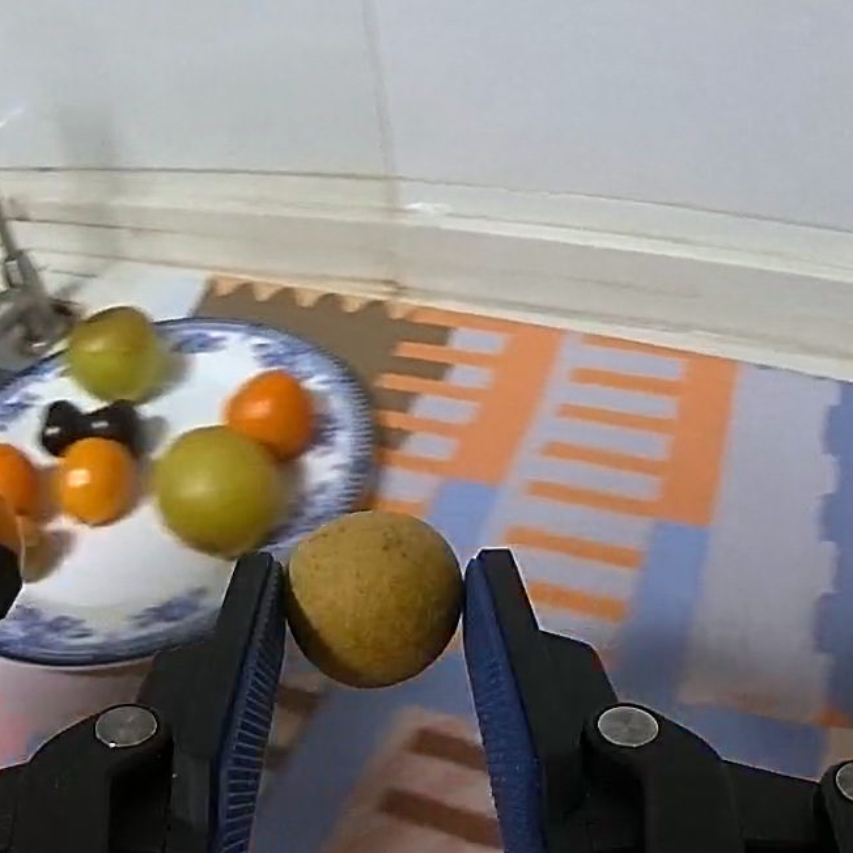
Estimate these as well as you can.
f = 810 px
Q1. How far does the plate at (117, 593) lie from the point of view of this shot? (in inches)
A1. 11.6 inches.

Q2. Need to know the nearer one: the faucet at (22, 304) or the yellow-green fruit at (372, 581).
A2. The yellow-green fruit.

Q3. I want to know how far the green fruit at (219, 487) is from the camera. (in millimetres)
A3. 287 millimetres.

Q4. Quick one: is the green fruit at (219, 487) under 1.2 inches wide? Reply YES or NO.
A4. NO.

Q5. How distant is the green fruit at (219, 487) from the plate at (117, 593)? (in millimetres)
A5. 63 millimetres.

